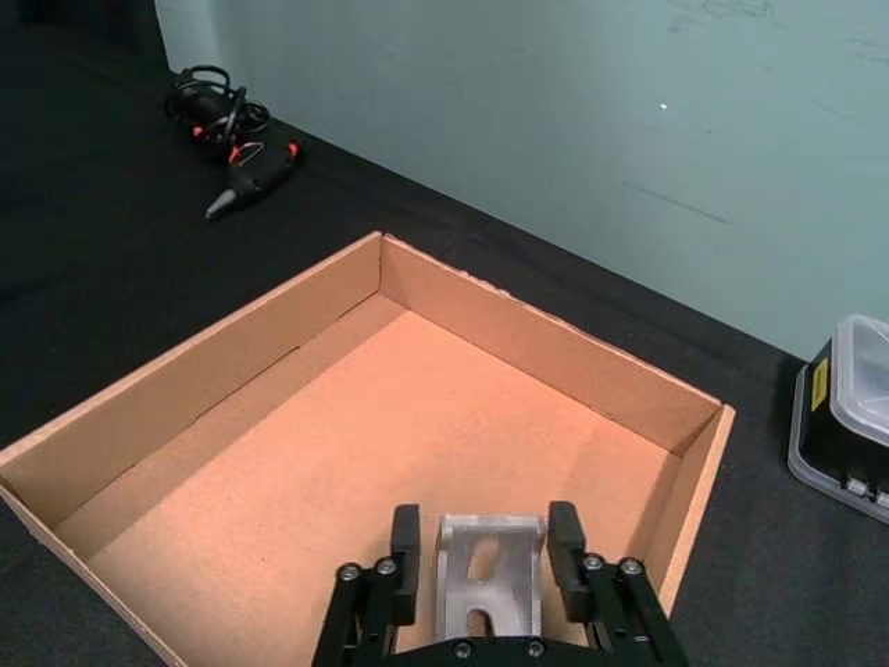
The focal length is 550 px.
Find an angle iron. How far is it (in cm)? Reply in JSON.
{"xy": [486, 585], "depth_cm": 19.4}
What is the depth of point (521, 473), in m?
0.243
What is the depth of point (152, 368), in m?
0.209
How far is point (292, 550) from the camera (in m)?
0.203
